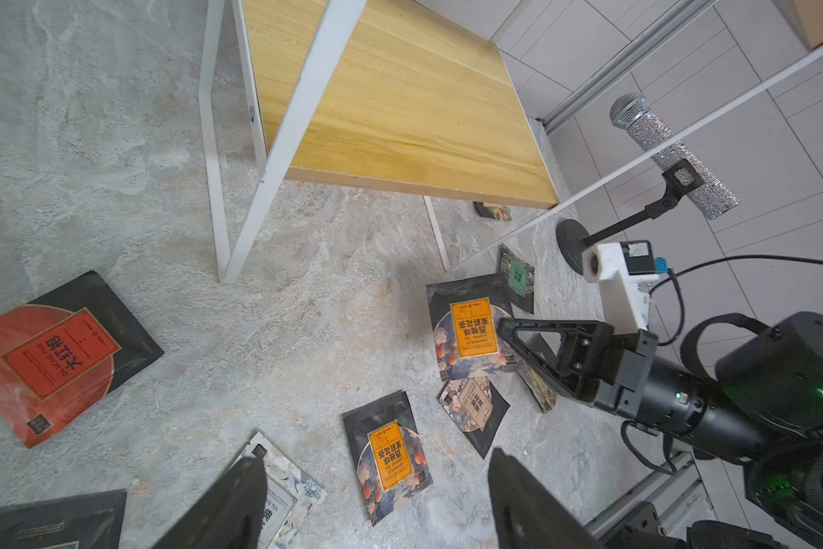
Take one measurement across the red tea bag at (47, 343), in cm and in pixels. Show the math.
True size ≈ 7.9 cm
Edges: (20, 306), (92, 404)
Apparent size = √((92 − 20)² + (404 − 306)²) = 122 px
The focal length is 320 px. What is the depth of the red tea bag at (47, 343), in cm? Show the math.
Distance = focal length × true size ÷ apparent size = 320 × 7.9 ÷ 122 = 20.7 cm
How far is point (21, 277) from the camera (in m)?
0.228
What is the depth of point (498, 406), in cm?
40.6
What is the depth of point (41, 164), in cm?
25.5
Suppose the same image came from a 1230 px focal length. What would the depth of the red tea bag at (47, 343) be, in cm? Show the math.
Distance = focal length × true size ÷ apparent size = 1230 × 7.9 ÷ 122 = 79.6 cm
